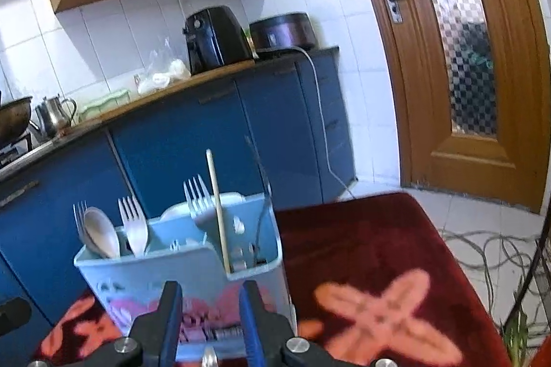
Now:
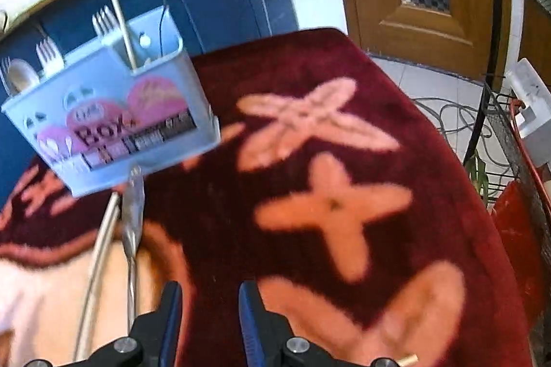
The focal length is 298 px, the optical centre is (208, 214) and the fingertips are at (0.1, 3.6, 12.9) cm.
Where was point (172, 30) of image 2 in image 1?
[272, 231]
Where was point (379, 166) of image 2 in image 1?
out of view
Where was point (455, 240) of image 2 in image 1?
out of view
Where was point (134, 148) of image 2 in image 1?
[212, 336]
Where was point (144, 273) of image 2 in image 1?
out of view
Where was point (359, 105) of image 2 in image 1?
[430, 308]
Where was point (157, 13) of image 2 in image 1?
[256, 201]
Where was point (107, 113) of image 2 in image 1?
[194, 307]
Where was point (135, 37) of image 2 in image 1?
[229, 221]
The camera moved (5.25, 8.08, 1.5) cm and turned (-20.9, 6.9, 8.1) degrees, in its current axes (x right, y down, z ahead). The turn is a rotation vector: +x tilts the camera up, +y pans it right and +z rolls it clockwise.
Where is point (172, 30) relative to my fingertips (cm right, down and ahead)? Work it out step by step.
Same point in image 1: (272, 231)
Lens distortion: too large to triangulate
Depth ≈ 23.0 cm
Right of the camera ≈ -3.3 cm
Down from the camera ≈ -16.7 cm
Offset = (right, down, depth) - fingertips = (-3.3, -16.7, 23.0) - (0.1, 3.6, 12.9) = (-3.4, -20.3, 10.1) cm
Would the fingertips close on that exact spot? no
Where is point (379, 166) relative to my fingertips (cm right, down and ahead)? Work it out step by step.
Same point in image 1: out of view, so can't triangulate
Depth ≈ 19.9 cm
Right of the camera ≈ 13.2 cm
Down from the camera ≈ -3.8 cm
Offset = (right, down, depth) - fingertips = (13.2, -3.8, 19.9) - (0.1, 3.6, 12.9) = (13.1, -7.4, 7.0) cm
Would the fingertips close on that exact spot? no
